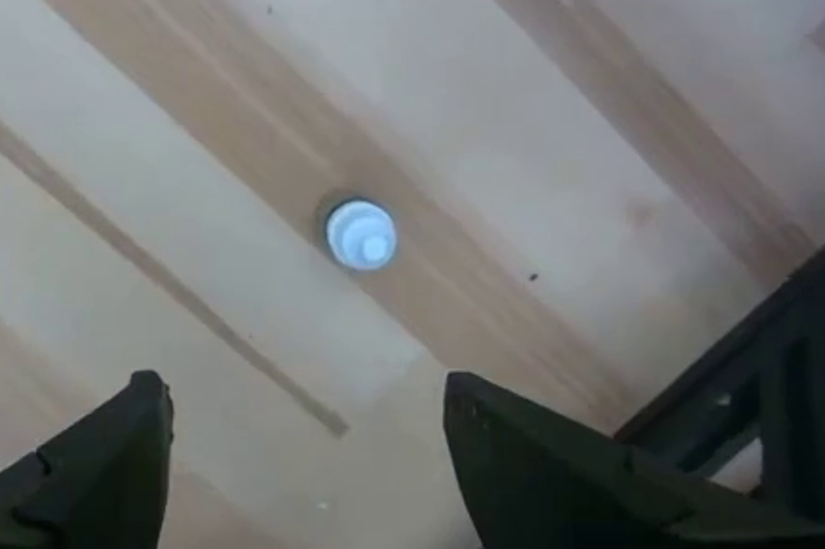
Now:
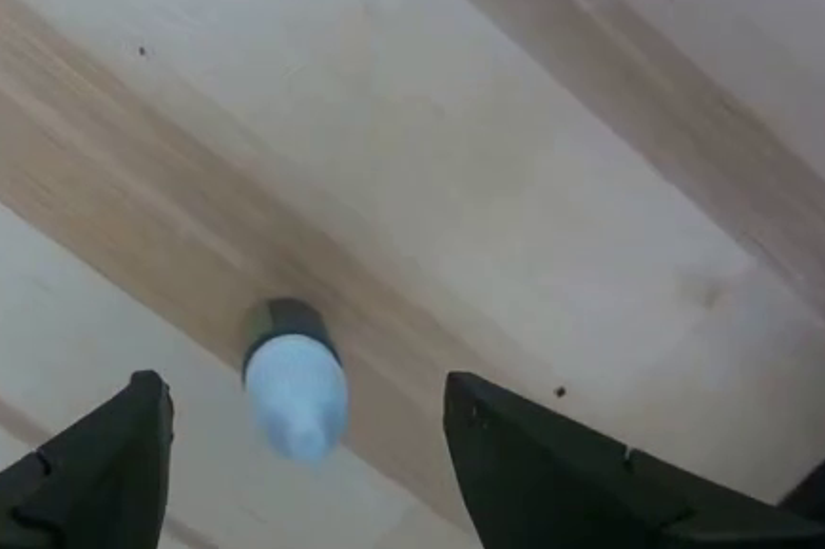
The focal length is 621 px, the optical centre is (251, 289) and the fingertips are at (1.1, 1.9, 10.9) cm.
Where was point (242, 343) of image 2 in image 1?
[314, 220]
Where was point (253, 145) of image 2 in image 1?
[338, 81]
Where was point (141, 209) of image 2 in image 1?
[254, 119]
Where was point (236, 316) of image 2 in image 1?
[314, 200]
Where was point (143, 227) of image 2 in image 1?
[255, 132]
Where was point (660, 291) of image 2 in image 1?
[607, 209]
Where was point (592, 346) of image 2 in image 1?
[558, 245]
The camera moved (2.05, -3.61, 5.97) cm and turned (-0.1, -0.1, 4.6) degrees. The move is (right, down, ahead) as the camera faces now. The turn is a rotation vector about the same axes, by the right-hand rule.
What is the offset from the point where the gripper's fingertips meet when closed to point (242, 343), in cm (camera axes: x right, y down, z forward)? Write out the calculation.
Match in image 1: (314, 220)
Lens distortion: small
Corrected for the turn = (314, 220) rotated by (0.1, 0.1, -4.6) degrees = (309, 214)
Disparity in y = 214 - 343 = -129 px
Pixels from centre = 214 - 289 = -75 px
Depth = (focal length * move down - pixels from centre * move ahead) / disparity = (621 * (-3.61) - (-75) * 5.97) / (-129) = (-2241.81 - (-447.75)) / (-129) = -1794.06 / (-129) = 13.9 cm
Right of the camera = (x - centre x) * depth / focal length = (242 - 251) * 13.9 / 621 = -0.2 cm
Down from the camera = (y - centre y) * depth / focal length = (343 - 289) * 13.9 / 621 = 1.2 cm
From the fingertips = (right, down, depth) - fingertips = (-0.2, 1.2, 13.9) - (1.1, 1.9, 10.9) = (-1.3, -0.7, 3.0) cm
Between the fingers? no
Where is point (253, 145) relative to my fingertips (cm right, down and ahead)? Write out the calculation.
Match in image 1: (338, 81)
Lens distortion: small
Corrected for the turn = (338, 81) rotated by (0.1, 0.1, -4.6) degrees = (322, 73)
Disparity in y = 73 - 145 = -72 px
Pixels from centre = 73 - 289 = -216 px
Depth = (focal length * move down - pixels from centre * move ahead) / disparity = (621 * (-3.61) - (-216) * 5.97) / (-72) = (-2241.81 - (-1289.52)) / (-72) = -952.29 / (-72) = 13.2 cm
Right of the camera = (x - centre x) * depth / focal length = (253 - 251) * 13.2 / 621 = 0.0 cm
Down from the camera = (y - centre y) * depth / focal length = (145 - 289) * 13.2 / 621 = -3.1 cm
From the fingertips = (right, down, depth) - fingertips = (0.0, -3.1, 13.2) - (1.1, 1.9, 10.9) = (-1.1, -5.0, 2.3) cm
Between the fingers? no
